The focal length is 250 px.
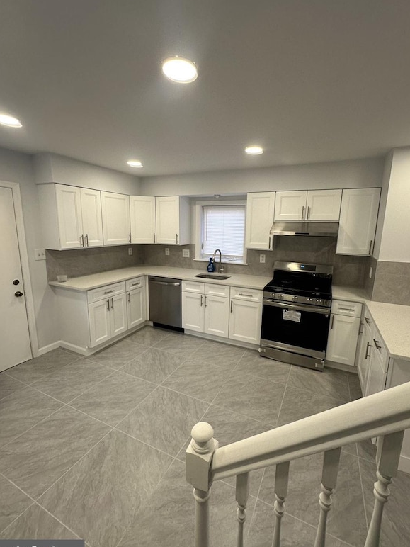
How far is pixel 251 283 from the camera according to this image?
3.43 m

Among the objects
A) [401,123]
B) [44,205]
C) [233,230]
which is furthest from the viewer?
[233,230]

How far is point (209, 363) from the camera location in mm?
3127

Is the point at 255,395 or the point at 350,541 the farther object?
the point at 255,395

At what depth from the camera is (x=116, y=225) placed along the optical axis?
12.7ft

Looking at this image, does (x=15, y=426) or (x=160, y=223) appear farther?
(x=160, y=223)

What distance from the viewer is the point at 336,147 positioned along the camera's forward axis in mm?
2401

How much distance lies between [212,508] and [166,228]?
11.4 ft

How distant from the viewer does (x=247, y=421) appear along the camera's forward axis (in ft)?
7.19

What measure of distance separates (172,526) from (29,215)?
130 inches

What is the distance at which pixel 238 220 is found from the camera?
402 centimetres

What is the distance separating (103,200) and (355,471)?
3.98m

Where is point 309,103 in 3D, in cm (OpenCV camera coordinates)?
(67, -109, 156)

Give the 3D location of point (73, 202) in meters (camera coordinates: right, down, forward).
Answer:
(-1.67, -0.90, 3.21)

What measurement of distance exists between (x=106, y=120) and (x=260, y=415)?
279 cm

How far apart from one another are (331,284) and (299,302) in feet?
2.18

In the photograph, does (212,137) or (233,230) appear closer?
(212,137)

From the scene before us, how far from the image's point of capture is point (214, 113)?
175cm

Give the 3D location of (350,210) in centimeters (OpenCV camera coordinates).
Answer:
(173, -75, 288)

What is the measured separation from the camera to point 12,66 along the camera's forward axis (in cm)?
131

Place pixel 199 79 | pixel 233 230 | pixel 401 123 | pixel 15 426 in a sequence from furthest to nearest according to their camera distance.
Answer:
pixel 233 230 → pixel 15 426 → pixel 401 123 → pixel 199 79

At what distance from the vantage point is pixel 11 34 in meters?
1.08

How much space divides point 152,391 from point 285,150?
2.84 metres
